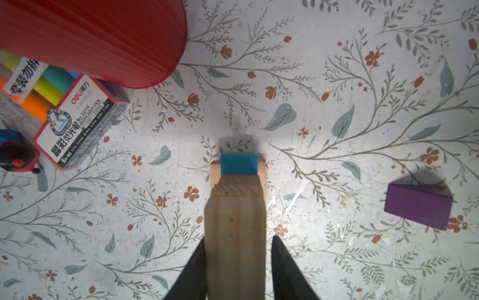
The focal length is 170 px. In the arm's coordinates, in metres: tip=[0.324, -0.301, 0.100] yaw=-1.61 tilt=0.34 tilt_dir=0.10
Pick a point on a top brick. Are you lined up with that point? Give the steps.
Top brick: at (234, 220)
Going straight down, the gripper lands at: (238, 247)
Error right in the image ~ -0.002 m
Error up in the image ~ 0.022 m
Image right, in the arm's axes = (cos(yaw), sin(yaw)) = (cos(-1.61), sin(-1.61)) = (-0.039, -0.999)
Image up, in the arm's axes = (-sin(yaw), cos(yaw)) = (0.999, -0.039)
Move = error right * image right + error up * image up = -0.002 * (-0.039, -0.999) + 0.022 * (0.999, -0.039) = (0.022, 0.001) m
New position = tip + move = (0.324, -0.301) + (0.022, 0.001) = (0.346, -0.300) m
Length of the move = sqrt(0.022**2 + 0.001**2) = 0.022 m
Lined up (within 0.02 m)? 0.022 >= 0.02, so no
